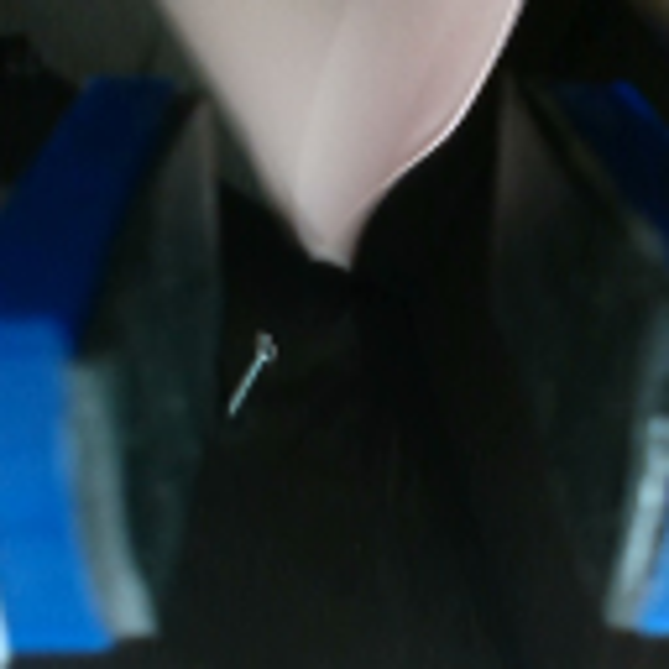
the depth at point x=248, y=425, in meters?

~0.208m.

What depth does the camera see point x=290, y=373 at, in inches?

~9.1in.

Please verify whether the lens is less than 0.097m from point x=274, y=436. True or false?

False.

